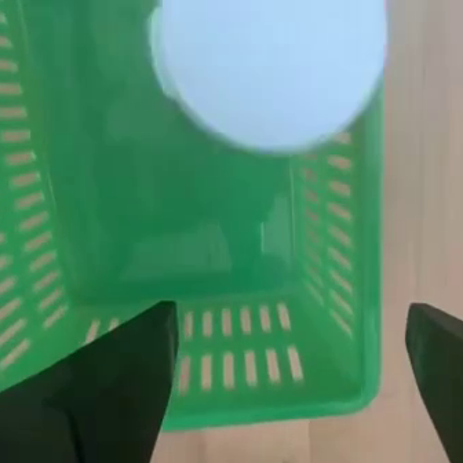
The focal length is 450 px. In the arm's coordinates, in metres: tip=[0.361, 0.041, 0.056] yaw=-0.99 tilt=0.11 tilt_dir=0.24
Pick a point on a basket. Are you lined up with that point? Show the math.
Basket: at (4, 181)
Where the gripper would land: (273, 253)
Gap right in the picture ≈ -0.086 m
Gap up in the picture ≈ 0.030 m
Picture right, in the arm's axes = (cos(yaw), sin(yaw)) = (cos(-0.99), sin(-0.99)) = (0.549, -0.836)
Picture up, in the arm's axes = (-sin(yaw), cos(yaw)) = (0.836, 0.549)
Move = gap right × picture right + gap up × picture up = -0.086 × (0.549, -0.836) + 0.030 × (0.836, 0.549) = (-0.022, 0.088) m
Target = tip + move = (0.361, 0.041) + (-0.022, 0.088) = (0.339, 0.129) m
Length of the move = √((-0.022)² + 0.088²) = 0.091 m
Lined up (within 0.02 m)? 0.091 ≥ 0.02, so no
